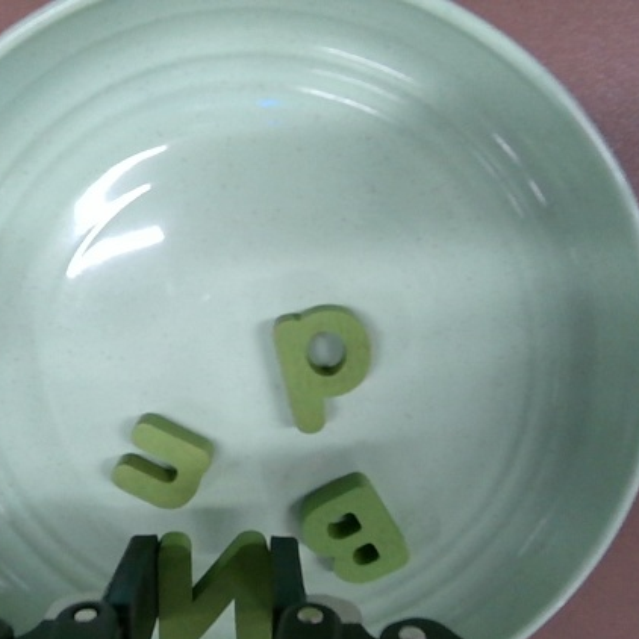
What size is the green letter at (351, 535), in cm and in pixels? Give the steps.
Real span ~ 3.2 cm
Edges: (323, 488), (376, 577)
Apparent span = sqrt((376 - 323)**2 + (577 - 488)**2) = 104 px
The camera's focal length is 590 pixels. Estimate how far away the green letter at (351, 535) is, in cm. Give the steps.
Depth = focal length * real span / apparent span = 590 * 3.2 / 104 = 18.2 cm
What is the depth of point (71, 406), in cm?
17.2
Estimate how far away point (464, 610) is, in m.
0.17
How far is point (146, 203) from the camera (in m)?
0.15
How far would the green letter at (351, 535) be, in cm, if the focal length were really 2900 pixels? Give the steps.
Depth = focal length * real span / apparent span = 2900 * 3.2 / 104 = 89.2 cm
